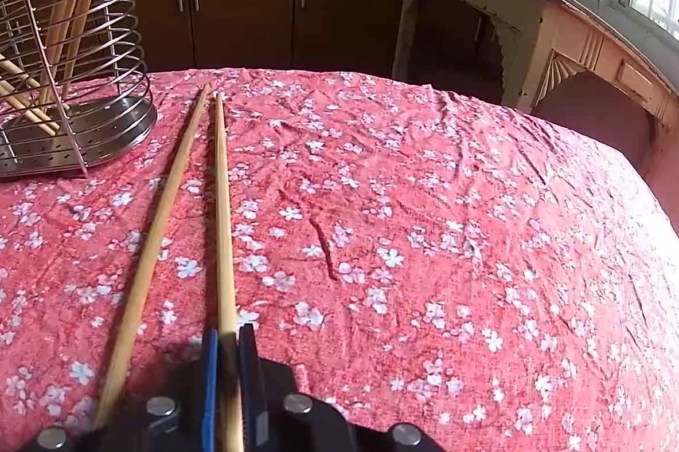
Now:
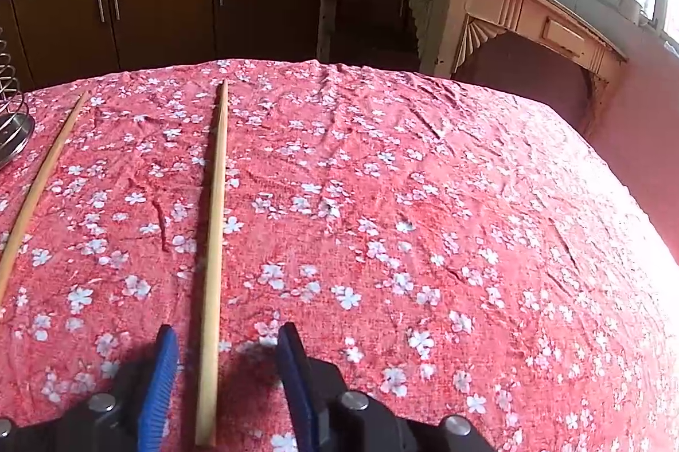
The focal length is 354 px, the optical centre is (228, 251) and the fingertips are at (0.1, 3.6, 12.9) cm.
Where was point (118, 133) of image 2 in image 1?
[255, 136]
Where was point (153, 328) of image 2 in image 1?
[330, 362]
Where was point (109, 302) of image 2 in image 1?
[280, 329]
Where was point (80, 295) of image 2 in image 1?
[244, 318]
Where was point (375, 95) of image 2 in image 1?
[488, 131]
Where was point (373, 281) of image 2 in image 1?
[511, 326]
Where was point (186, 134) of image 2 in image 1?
[329, 149]
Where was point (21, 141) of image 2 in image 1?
[145, 129]
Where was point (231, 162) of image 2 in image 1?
[380, 188]
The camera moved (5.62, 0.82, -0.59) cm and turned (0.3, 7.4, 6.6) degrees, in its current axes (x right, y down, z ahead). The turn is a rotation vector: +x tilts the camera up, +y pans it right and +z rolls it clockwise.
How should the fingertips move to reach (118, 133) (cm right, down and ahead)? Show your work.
Same point in image 1: (255, 136)
Lens distortion: too large to triangulate
Depth ≈ 22.6 cm
Right of the camera ≈ -7.5 cm
Down from the camera ≈ -8.2 cm
Offset = (right, down, depth) − fingertips = (-7.5, -8.2, 22.6) − (0.1, 3.6, 12.9) = (-7.6, -11.8, 9.7) cm
Between the fingers? no
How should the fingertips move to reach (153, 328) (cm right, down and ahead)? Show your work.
Same point in image 1: (330, 362)
Lens distortion: small
With the camera's turn undone = (330, 362) rotated by (-0.3, -7.4, -6.6) degrees = (294, 351)
Shift in x = 294 − 153 = 141 px
Pixels from centre = 294 − 228 = 66 px
Depth = (focal length × move right − pixels from centre × move ahead) ÷ shift = (354 × 5.62 − 66 × (-0.59)) ÷ 141 = (1989.48 − (-38.94)) ÷ 141 = 2028.42 ÷ 141 = 14.4 cm
Right of the camera = (x − centre x) × depth ÷ focal length = (153 − 228) × 14.4 ÷ 354 = -3.1 cm
Down from the camera = (y − centre y) × depth ÷ focal length = (328 − 251) × 14.4 ÷ 354 = 3.1 cm
Offset = (right, down, depth) − fingertips = (-3.1, 3.1, 14.4) − (0.1, 3.6, 12.9) = (-3.2, -0.5, 1.5) cm
Between the fingers? no
